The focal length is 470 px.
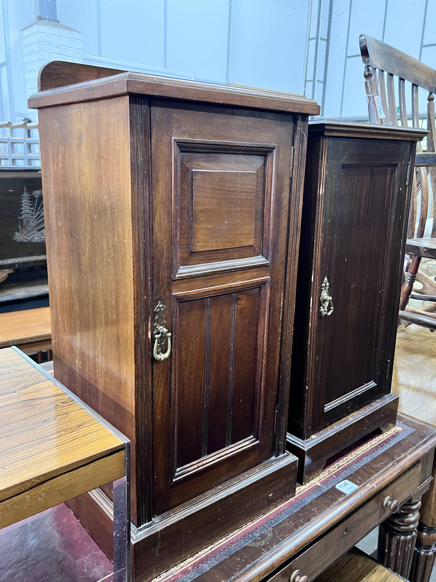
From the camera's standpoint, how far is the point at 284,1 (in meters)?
5.74

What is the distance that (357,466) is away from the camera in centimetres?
132

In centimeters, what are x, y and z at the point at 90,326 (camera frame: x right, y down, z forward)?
(-26, 7, 95)

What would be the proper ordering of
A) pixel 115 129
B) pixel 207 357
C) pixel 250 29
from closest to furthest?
pixel 115 129, pixel 207 357, pixel 250 29

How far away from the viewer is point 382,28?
5.64 meters

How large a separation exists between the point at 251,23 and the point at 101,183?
550 centimetres

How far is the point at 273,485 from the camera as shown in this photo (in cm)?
112

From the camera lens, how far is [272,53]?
581 cm

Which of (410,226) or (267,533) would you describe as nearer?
(267,533)

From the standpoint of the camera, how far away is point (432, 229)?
2.29 meters

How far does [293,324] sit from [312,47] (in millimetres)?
6148

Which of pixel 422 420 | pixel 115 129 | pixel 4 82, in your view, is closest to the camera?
pixel 115 129

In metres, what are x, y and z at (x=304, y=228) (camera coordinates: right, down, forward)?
(0.20, -0.15, 1.11)

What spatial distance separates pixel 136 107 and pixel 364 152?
25.2 inches

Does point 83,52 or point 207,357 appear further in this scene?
point 83,52

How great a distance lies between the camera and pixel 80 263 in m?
0.94

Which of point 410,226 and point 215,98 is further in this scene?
point 410,226

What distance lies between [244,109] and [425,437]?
1.18 m

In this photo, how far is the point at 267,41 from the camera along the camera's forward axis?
5.70m

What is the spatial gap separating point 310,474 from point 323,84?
6.16 metres

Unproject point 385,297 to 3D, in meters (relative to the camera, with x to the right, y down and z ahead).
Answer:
(0.49, 0.02, 1.37)

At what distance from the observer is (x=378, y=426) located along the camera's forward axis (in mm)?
1454

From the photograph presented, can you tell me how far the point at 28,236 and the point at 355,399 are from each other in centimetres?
204
